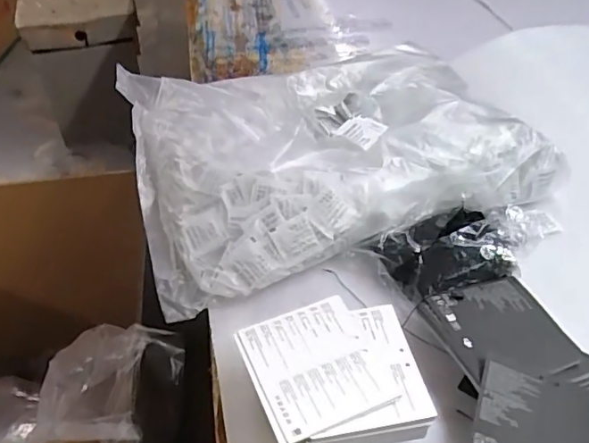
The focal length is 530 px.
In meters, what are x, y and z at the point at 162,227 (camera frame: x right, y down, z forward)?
(-0.139, 0.006, 0.555)

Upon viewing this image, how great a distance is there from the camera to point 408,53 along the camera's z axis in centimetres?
83.3

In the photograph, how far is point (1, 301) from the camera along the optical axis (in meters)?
1.182

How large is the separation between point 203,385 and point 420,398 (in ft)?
1.221

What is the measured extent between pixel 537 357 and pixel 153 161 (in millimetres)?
439

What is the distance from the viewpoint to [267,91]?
26.85 inches

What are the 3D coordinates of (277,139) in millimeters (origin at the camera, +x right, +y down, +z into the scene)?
(-18, -89, 576)

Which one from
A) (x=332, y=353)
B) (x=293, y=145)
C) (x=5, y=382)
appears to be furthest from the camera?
(x=5, y=382)

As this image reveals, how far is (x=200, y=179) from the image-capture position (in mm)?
554

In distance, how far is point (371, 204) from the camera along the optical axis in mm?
538

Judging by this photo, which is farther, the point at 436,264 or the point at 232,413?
the point at 436,264

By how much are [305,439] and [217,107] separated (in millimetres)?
392

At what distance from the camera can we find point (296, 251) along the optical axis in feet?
1.669

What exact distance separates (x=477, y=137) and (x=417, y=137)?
76mm

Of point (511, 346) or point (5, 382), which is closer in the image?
point (511, 346)

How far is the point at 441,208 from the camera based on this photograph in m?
0.574

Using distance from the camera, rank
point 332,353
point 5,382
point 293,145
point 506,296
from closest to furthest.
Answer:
point 332,353
point 506,296
point 293,145
point 5,382

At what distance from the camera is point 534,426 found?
1.287ft

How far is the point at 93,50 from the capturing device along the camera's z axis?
205.2 cm

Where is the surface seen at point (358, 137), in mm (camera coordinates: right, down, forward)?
(74, -97, 616)

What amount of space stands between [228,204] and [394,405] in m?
0.249

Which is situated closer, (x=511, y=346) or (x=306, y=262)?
(x=511, y=346)

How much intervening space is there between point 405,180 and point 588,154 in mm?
679
